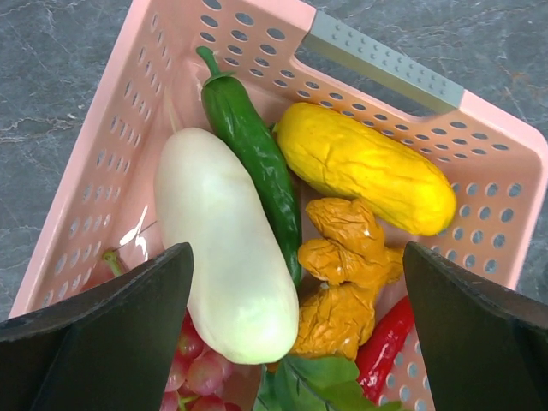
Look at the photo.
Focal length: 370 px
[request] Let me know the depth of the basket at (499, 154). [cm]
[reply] around 19.6 cm
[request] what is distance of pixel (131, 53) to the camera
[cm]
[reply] around 14.0 cm
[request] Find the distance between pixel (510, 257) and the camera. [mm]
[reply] around 182 mm
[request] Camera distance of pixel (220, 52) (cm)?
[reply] around 19.3 cm
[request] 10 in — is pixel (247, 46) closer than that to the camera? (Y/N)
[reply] Y
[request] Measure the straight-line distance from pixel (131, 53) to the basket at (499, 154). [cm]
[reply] around 18.8 cm
